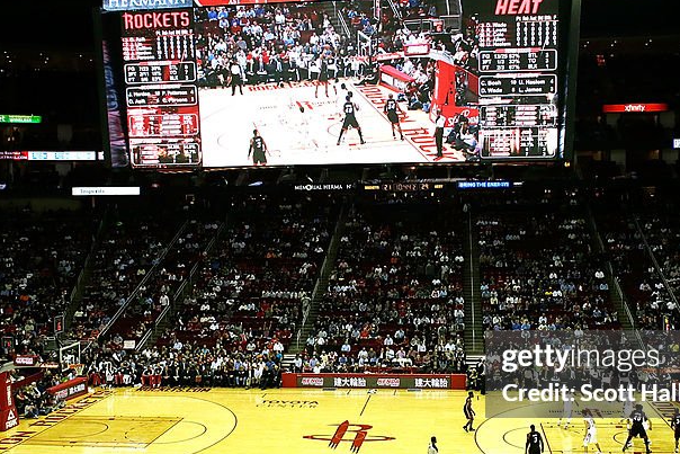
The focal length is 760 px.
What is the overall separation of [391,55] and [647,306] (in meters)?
17.1

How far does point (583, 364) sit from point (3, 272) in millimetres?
30313

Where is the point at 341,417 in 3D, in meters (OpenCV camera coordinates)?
(0.07, 6.54, 25.88)

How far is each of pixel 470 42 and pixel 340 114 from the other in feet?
18.1

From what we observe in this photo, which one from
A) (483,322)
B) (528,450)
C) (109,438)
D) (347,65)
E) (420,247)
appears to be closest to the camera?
(528,450)

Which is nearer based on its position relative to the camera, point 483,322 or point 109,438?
point 109,438

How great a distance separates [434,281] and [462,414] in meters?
12.0

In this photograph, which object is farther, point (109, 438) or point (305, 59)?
point (305, 59)

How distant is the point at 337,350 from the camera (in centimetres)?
3272

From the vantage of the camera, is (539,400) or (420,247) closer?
(539,400)

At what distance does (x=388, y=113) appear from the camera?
93.6 ft

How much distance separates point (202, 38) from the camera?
97.6ft

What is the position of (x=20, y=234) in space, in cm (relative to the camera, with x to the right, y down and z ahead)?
(-1873, 48, 4539)

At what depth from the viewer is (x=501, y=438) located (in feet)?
75.7

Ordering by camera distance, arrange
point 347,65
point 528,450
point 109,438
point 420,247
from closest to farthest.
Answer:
point 528,450 → point 109,438 → point 347,65 → point 420,247

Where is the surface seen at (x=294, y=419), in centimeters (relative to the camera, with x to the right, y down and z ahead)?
(-154, 655, 2570)

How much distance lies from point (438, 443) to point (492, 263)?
17.7 m

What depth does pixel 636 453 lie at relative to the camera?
21057 mm

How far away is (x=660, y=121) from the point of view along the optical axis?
48.5 m

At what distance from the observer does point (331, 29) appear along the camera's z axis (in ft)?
94.9

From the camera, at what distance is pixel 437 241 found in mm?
41329

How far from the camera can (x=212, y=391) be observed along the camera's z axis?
3080 centimetres

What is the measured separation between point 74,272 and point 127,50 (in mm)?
16142
